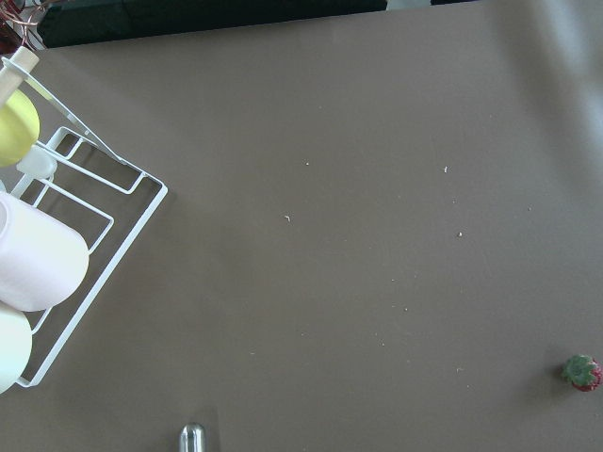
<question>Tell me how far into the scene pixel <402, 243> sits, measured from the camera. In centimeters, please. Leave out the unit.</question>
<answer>44.7</answer>
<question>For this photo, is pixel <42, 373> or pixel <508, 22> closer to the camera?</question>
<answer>pixel <42, 373></answer>
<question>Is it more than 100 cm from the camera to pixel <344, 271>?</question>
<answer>No.</answer>
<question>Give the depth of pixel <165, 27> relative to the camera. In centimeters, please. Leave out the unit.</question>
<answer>49.0</answer>
